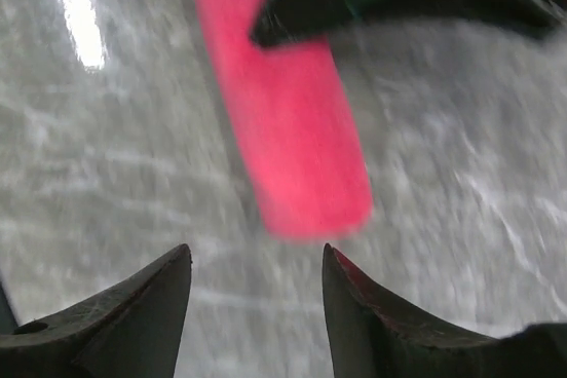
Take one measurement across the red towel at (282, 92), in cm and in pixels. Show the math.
True size: about 5.7 cm
Opposite edges: (227, 110), (337, 75)
Size in pixels = sqrt((337 - 227)^2 + (110 - 75)^2) = 115 px
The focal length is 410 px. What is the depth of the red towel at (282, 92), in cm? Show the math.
Distance from the camera = focal length * true size / size in pixels = 410 * 5.7 / 115 = 20.3 cm
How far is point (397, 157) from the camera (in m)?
0.263
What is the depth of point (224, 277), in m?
0.268
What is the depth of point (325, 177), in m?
0.195
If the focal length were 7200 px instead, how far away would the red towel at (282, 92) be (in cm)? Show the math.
Distance from the camera = focal length * true size / size in pixels = 7200 * 5.7 / 115 = 356.9 cm
